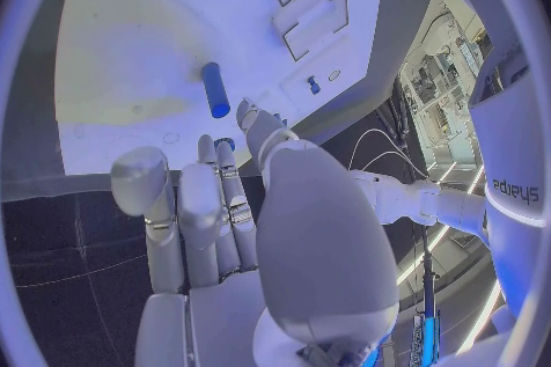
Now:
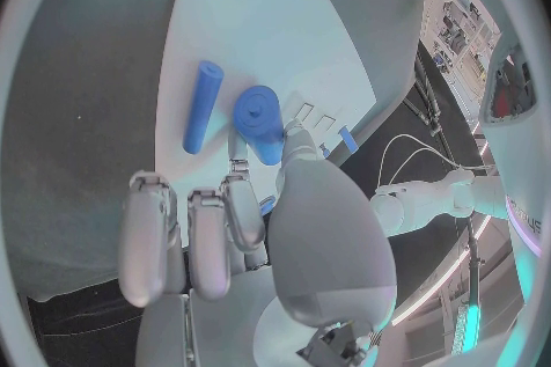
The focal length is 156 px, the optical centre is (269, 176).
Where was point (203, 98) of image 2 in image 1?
moved
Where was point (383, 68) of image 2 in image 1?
[386, 33]
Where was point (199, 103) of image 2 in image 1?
moved
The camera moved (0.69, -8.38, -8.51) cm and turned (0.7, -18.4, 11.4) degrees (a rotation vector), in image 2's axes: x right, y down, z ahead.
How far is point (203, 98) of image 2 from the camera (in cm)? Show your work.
Match in image 1: it moved, so can't triangulate
Estimated depth ≈ 7.6 cm
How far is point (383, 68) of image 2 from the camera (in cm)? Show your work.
Match in image 1: (386, 33)
Lens distortion: too large to triangulate
Estimated depth ≈ 19.7 cm
